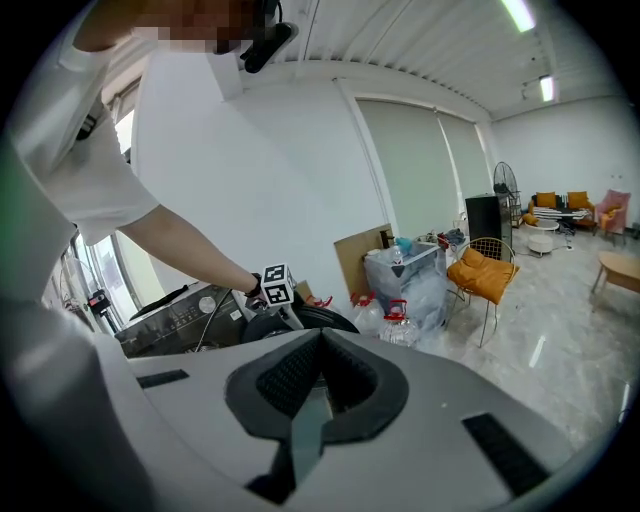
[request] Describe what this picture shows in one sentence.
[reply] A wide-angle view over a gripper shows a person in a white shirt reaching out beside it, in a white-walled room with a shiny floor, chairs, tables and a clear plastic tub.
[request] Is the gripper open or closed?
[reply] It looks open.
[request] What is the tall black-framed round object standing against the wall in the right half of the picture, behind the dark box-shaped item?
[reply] It is a standing fan.
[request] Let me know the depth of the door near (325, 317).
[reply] 0.479 m.
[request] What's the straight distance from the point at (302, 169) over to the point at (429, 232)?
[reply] 1.843 m.
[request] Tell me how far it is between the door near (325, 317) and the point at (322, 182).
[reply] 1.144 m.
